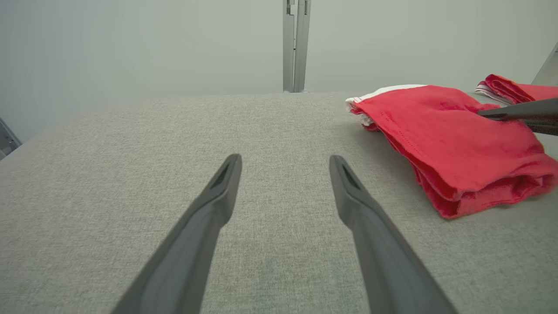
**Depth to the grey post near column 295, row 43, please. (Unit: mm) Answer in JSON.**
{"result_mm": 646}

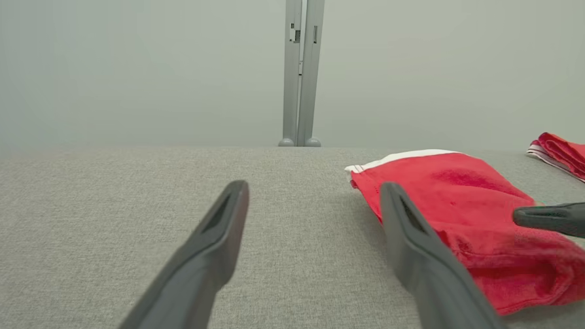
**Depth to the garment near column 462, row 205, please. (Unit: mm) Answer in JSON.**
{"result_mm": 253}

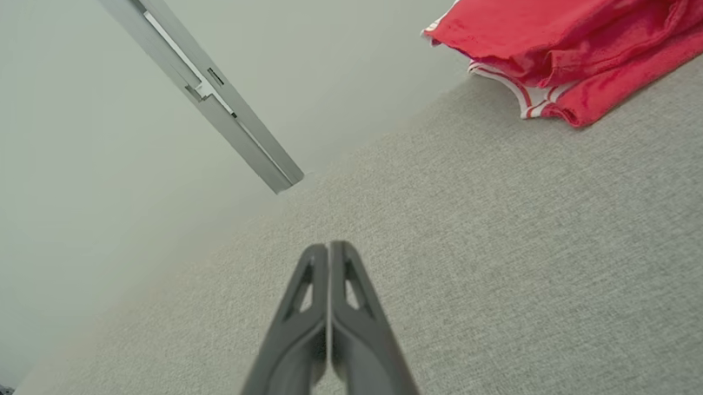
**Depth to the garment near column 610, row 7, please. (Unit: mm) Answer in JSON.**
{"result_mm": 274}

